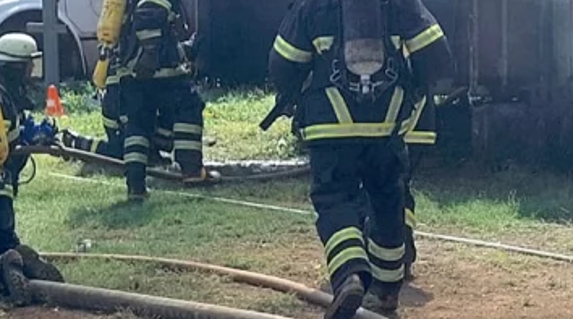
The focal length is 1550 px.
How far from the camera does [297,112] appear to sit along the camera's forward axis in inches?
248

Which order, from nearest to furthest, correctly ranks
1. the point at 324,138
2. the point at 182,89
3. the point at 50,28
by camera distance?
the point at 324,138 < the point at 182,89 < the point at 50,28

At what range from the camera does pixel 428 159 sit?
35.4 ft

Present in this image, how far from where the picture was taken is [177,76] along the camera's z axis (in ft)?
30.6

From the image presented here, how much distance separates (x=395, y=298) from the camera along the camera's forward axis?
6.23 metres

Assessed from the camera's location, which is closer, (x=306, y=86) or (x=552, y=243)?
(x=306, y=86)

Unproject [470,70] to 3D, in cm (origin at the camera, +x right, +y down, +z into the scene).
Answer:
(126, -61, 1062)

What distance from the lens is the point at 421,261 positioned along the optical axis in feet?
24.5

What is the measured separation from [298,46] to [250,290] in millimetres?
1283

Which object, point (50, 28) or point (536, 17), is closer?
point (536, 17)

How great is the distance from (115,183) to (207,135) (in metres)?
2.47

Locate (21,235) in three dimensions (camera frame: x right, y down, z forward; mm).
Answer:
(-1395, 401, 8184)

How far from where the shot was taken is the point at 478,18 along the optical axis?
34.6 ft

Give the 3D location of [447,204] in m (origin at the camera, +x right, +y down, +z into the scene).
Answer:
(0.94, 0.26, 9.05)

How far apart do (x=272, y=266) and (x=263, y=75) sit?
707 centimetres

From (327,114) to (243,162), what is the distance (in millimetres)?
4974

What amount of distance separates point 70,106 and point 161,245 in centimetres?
654

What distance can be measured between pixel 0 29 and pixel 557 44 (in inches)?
248

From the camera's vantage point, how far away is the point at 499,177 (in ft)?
32.8

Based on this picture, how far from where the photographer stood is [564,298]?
6600mm

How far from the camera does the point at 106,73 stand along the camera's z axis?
10.2m

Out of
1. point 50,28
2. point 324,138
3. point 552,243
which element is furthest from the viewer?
point 50,28

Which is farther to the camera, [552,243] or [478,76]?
[478,76]
